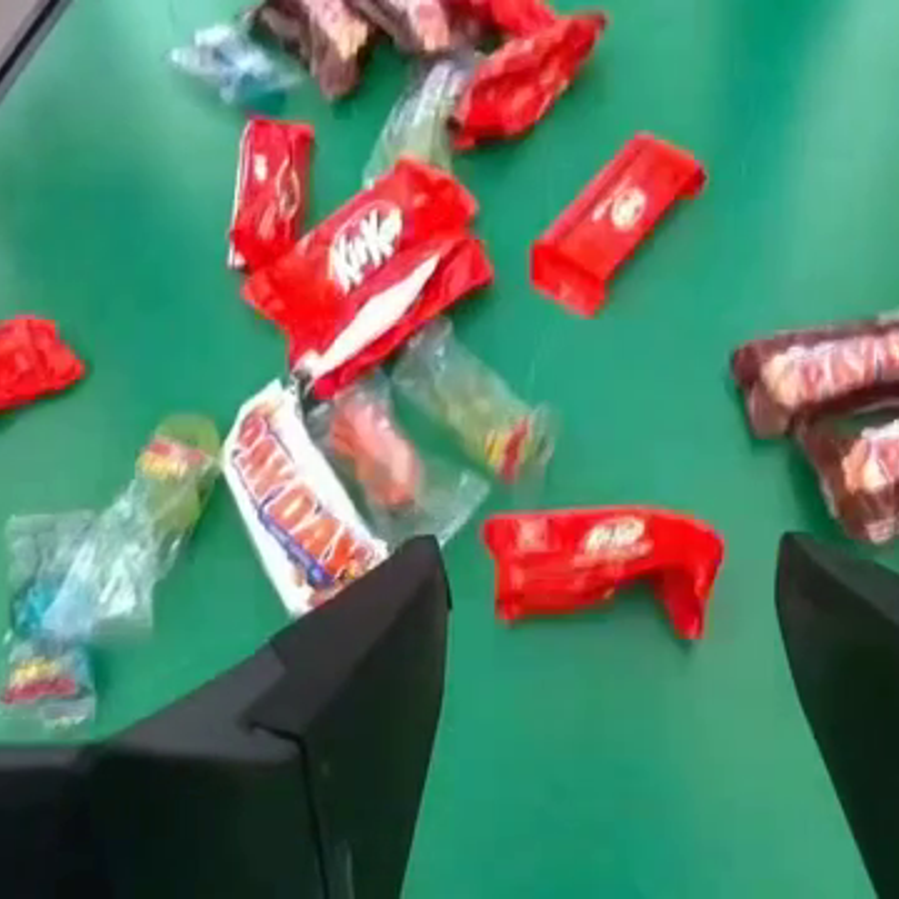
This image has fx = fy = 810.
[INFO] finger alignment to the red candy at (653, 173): Right by 4.0 centimeters and up by 4.4 centimeters
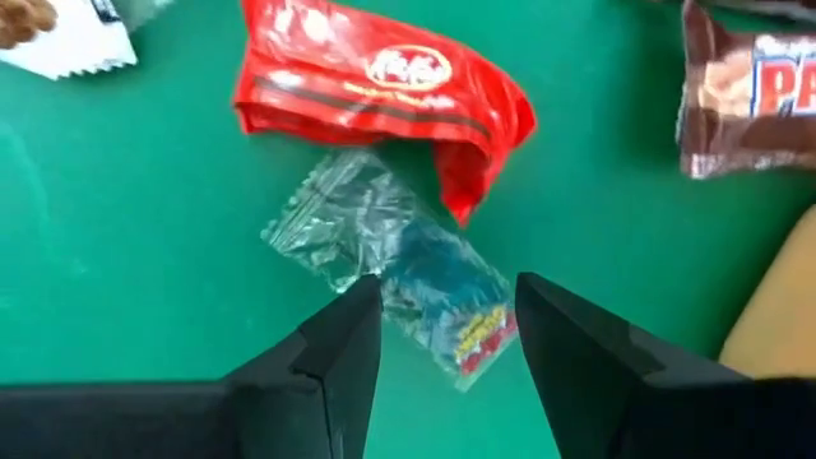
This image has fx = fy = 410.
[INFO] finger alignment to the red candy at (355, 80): Left by 2.2 centimeters and up by 5.4 centimeters
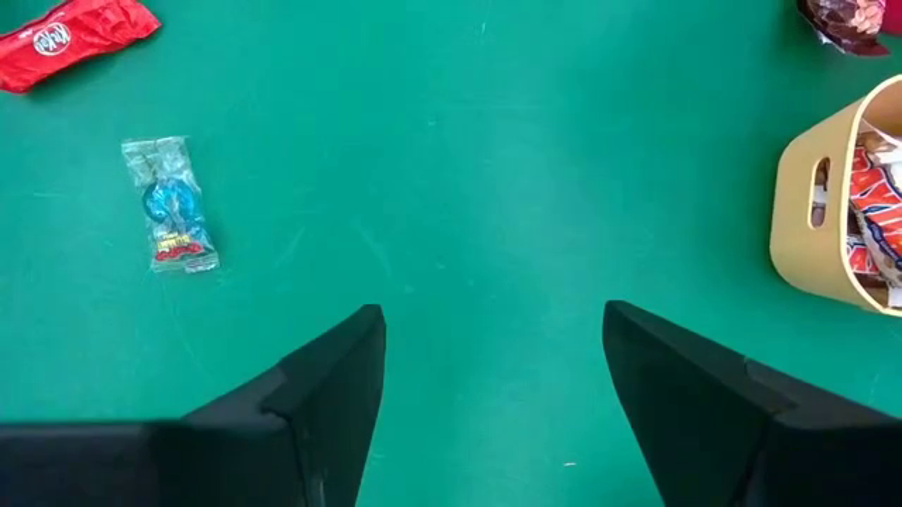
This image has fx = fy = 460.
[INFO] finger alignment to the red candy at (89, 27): Left by 20.0 centimeters and up by 8.3 centimeters
